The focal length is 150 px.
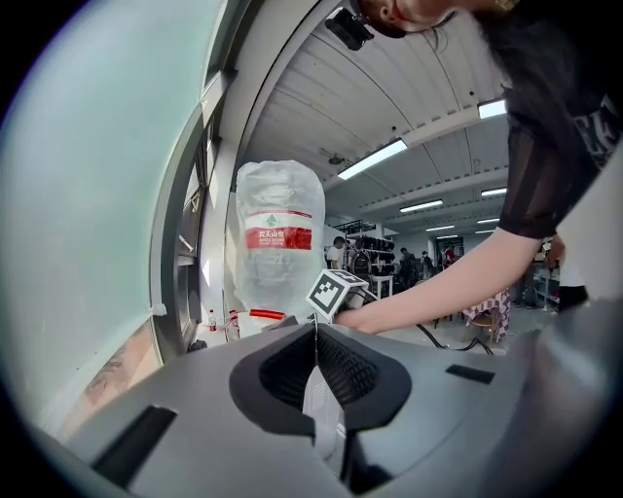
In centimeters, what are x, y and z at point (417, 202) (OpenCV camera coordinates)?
(287.2, -134.9, 350.7)

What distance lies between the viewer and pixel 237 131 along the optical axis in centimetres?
142.4

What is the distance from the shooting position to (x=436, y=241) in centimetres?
430.2

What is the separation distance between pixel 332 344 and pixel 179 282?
5.617ft

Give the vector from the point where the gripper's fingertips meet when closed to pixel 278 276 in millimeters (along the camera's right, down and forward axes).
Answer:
(-94, 10, 246)

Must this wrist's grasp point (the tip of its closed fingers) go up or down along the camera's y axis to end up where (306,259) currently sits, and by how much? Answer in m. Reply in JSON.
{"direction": "up", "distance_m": 0.032}

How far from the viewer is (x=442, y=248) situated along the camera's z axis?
413.8cm

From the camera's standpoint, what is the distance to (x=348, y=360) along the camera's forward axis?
2.77 inches

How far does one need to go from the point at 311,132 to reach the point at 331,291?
2377mm

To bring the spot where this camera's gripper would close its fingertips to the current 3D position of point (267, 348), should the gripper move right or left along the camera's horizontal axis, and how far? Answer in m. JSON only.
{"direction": "left", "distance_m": 0.033}

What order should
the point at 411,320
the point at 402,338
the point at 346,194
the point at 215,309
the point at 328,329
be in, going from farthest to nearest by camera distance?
the point at 346,194, the point at 402,338, the point at 215,309, the point at 411,320, the point at 328,329

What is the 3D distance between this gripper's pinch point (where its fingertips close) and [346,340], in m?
0.032

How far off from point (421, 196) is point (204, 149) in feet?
13.866

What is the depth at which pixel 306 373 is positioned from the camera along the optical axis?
0.090m

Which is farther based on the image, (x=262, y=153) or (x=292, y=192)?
(x=262, y=153)

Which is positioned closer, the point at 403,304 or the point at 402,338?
the point at 403,304

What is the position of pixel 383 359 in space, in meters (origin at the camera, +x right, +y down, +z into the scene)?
(0.034, 0.053, 0.058)

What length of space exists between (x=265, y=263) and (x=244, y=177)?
23.5 cm

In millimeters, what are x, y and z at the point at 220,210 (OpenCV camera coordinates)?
(-1032, -450, 1443)

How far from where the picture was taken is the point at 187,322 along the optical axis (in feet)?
3.584

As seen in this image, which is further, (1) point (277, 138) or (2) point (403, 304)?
(1) point (277, 138)

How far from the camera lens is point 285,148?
2.111 meters

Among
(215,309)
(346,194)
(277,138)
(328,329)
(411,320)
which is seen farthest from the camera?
(346,194)

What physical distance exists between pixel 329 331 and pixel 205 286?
168.3 centimetres

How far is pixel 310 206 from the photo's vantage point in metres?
0.403

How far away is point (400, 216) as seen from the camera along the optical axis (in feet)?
14.286

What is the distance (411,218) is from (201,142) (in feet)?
17.240
